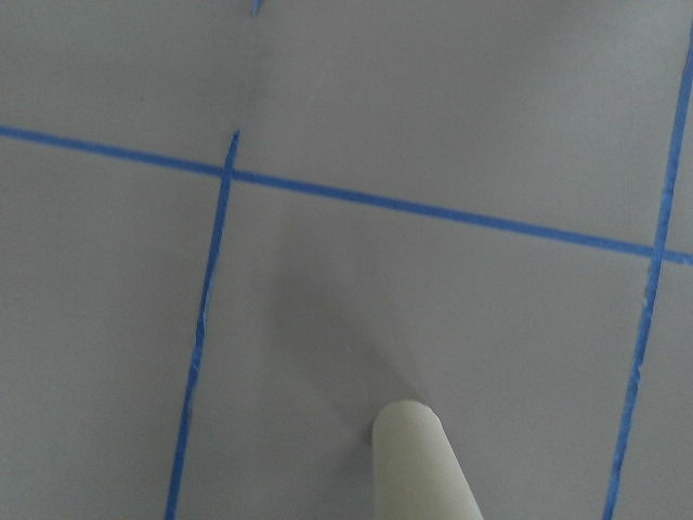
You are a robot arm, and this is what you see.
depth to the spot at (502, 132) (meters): 0.47
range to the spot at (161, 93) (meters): 0.48
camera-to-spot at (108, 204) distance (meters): 0.49
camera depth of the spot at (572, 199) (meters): 0.46
